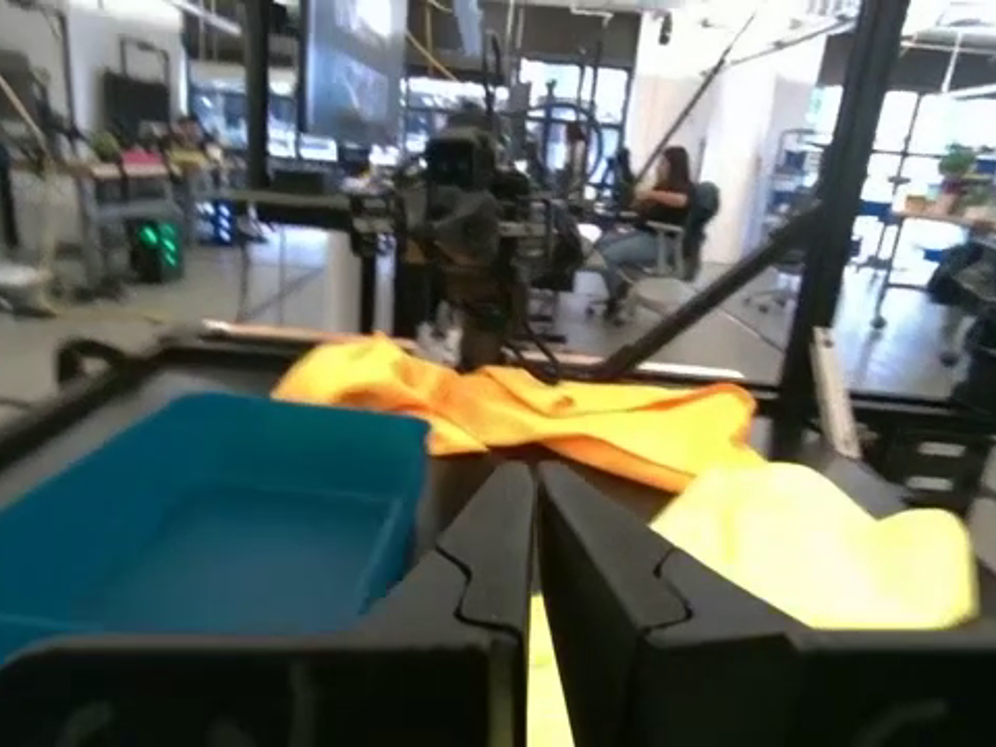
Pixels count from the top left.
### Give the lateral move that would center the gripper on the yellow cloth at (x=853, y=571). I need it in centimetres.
23.7 cm to the right.

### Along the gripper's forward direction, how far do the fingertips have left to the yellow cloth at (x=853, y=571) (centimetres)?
Roughly 27.1 cm.

